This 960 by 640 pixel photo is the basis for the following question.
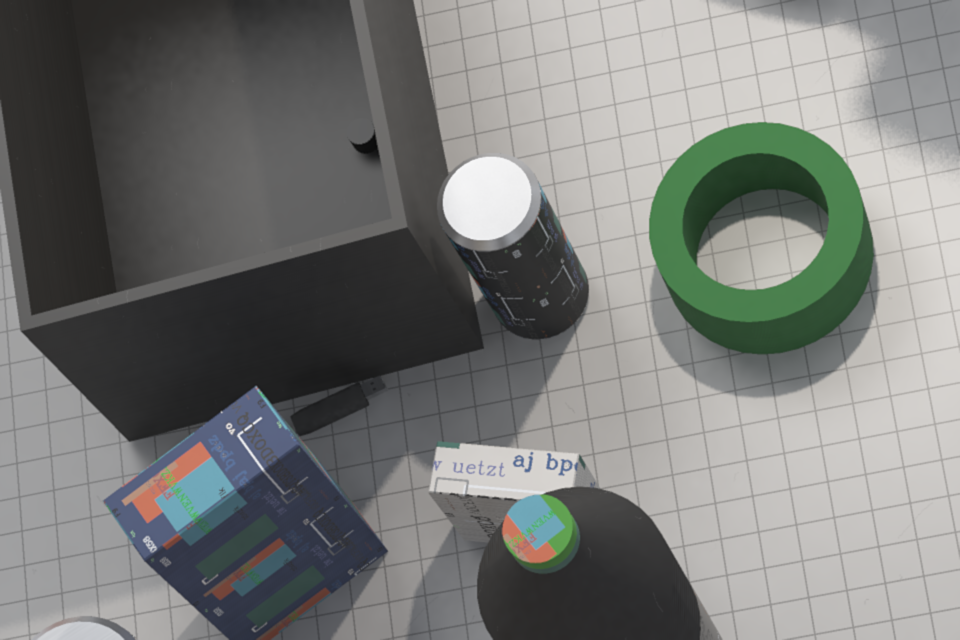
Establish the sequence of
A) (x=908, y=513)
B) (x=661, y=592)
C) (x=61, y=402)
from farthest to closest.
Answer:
(x=61, y=402), (x=908, y=513), (x=661, y=592)

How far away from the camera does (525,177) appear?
64.88 inches

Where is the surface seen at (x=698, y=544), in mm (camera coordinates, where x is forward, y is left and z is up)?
(1701, -112, -115)

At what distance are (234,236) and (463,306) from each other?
0.522ft

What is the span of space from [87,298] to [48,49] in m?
0.151

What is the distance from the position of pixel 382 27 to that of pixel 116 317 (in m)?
0.207

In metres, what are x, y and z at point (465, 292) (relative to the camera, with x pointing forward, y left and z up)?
(1.752, 0.008, 0.015)

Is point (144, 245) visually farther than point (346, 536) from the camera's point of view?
Yes

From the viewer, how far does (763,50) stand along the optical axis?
179.3 cm

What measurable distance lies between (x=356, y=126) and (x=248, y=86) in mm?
77

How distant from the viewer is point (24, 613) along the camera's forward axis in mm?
1771

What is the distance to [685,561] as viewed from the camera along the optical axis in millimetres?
1700

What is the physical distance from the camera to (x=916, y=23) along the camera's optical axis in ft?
5.836

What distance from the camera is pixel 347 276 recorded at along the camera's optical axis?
65.03 inches

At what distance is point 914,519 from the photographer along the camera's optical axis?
1681mm

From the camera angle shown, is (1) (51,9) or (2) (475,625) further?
(1) (51,9)

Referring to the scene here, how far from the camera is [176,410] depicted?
1766 mm
